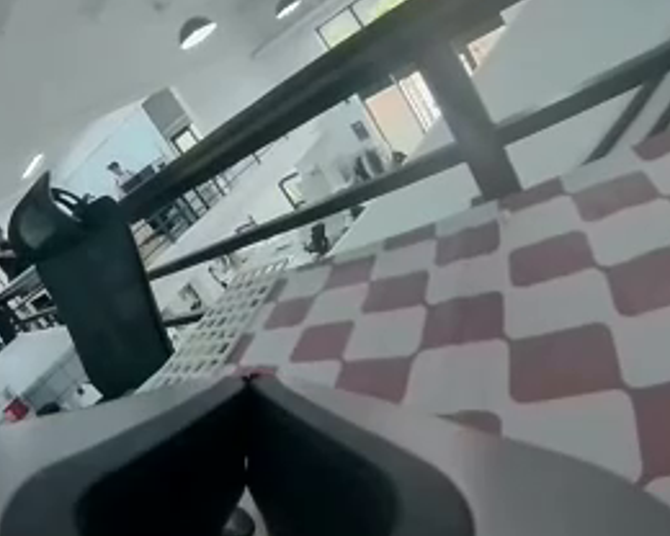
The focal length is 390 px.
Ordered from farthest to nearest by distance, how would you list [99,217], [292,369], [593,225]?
[99,217]
[292,369]
[593,225]

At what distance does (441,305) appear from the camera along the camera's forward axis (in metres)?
0.447

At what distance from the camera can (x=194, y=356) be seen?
25.06 inches

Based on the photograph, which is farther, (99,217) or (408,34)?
(99,217)

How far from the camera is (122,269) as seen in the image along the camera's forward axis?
2.638 feet

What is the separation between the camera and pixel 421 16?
467 millimetres

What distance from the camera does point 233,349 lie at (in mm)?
598

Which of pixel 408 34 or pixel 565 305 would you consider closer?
pixel 565 305

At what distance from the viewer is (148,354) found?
0.879 metres

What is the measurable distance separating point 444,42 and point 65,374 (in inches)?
52.80

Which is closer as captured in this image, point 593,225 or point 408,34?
point 593,225

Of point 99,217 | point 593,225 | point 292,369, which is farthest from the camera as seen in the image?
point 99,217

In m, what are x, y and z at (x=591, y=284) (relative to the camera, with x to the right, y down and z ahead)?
(0.238, 0.022, 0.348)

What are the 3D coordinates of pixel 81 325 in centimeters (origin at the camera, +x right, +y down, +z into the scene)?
(-70.6, 19.1, 96.9)

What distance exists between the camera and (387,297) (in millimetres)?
513

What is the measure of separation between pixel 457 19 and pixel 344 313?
0.429 m

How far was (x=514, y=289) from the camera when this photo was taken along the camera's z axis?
1.326ft

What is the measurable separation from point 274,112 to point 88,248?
0.579 m

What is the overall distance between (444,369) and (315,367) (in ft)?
0.530

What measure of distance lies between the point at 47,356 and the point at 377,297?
1215 millimetres

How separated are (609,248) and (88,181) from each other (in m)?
5.891

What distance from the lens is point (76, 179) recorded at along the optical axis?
468.7 cm

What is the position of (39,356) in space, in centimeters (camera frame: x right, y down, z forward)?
(-103.5, 36.7, 116.8)
